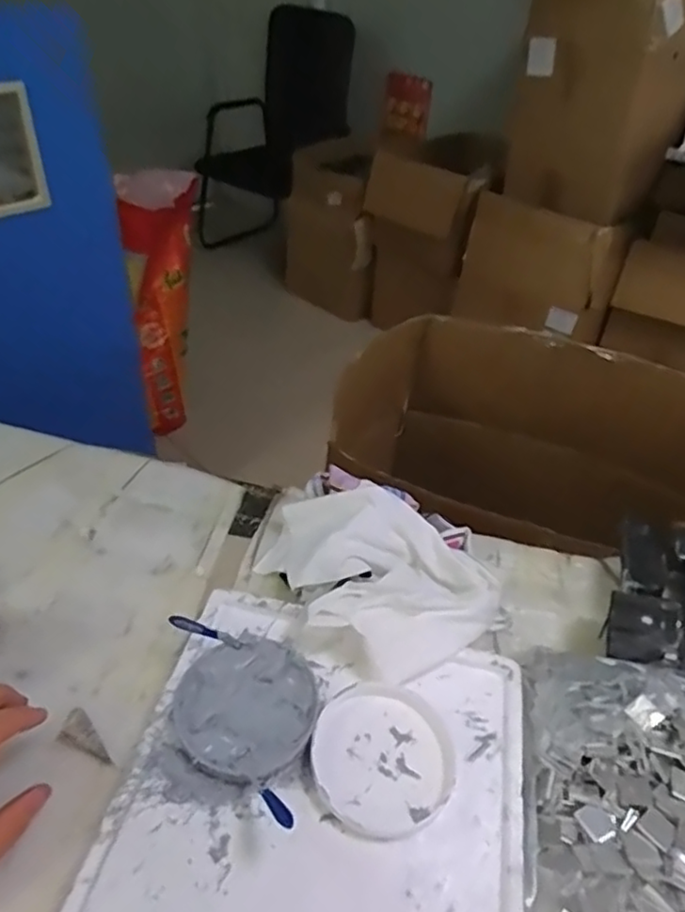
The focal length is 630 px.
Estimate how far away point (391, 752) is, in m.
0.43
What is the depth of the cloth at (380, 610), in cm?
52.8
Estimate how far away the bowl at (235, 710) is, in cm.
44.8
